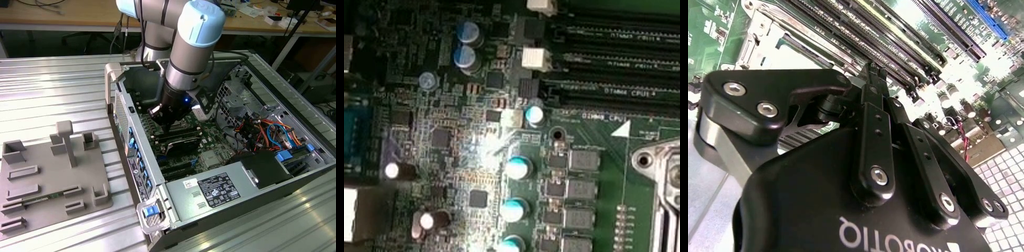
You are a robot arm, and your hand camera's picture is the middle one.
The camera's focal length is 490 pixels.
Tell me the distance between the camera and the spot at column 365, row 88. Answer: About 194mm from the camera.
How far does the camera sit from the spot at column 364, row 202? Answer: It's 167mm away.
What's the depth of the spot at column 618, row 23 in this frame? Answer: 176mm or so.
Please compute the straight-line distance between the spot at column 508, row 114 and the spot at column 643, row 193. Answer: About 57mm.
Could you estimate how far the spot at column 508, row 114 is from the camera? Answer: The camera is 182mm from the spot at column 508, row 114.
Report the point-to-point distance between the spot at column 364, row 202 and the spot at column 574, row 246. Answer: 71mm
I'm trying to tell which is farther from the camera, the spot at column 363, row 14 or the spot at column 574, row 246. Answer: The spot at column 363, row 14, by depth.
